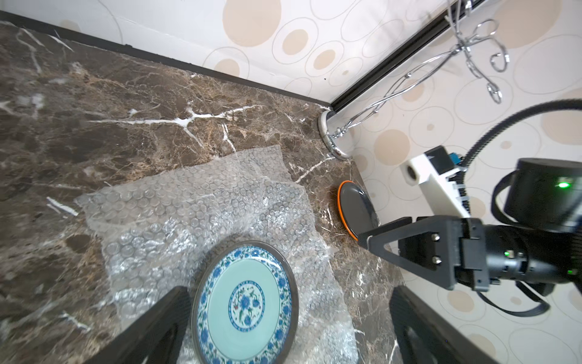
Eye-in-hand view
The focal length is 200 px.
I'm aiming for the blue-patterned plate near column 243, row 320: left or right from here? Relative to the end effector, the blue-patterned plate near column 243, row 320 falls on the left.
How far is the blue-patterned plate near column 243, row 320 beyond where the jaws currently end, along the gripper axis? For the fingertips to be even with the blue-patterned plate near column 243, row 320, the arm must advance 9.4 centimetres.
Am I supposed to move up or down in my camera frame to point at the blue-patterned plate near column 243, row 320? Going by the hand-eye camera, the hand must shift toward the blue-patterned plate near column 243, row 320 down.
